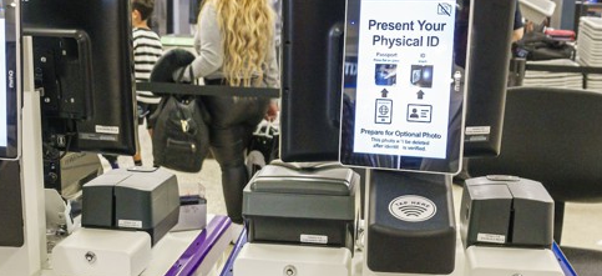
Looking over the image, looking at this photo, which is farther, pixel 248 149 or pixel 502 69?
pixel 248 149

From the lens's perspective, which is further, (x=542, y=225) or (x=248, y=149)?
(x=248, y=149)

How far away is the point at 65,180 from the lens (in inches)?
65.9

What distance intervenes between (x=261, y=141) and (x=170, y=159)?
48 centimetres

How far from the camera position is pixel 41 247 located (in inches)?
56.9

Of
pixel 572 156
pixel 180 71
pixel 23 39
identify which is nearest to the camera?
pixel 23 39

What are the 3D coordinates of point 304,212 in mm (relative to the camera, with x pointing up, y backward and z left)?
(-138, -1327, -6)

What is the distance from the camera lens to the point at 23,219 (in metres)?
1.34

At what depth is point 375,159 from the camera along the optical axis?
1254 mm

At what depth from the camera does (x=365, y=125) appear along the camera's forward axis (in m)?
1.24

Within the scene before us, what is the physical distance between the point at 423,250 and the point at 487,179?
1.13 ft

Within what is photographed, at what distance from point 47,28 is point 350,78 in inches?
26.9

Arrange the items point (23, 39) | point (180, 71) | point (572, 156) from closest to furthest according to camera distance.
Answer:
point (23, 39)
point (572, 156)
point (180, 71)

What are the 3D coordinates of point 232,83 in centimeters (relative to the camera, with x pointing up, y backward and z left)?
(26, -338, 33)

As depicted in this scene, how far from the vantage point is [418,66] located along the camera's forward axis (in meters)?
1.20

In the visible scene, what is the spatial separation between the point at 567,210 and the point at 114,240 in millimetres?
3784

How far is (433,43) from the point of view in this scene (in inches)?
46.9

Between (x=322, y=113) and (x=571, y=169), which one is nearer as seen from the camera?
(x=322, y=113)

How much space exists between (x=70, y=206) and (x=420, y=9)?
961 millimetres

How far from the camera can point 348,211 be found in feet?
4.38

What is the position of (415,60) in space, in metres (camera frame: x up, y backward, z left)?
(0.13, -1.20, -0.19)

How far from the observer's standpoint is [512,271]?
1.26 meters

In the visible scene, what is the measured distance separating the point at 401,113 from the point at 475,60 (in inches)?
8.1
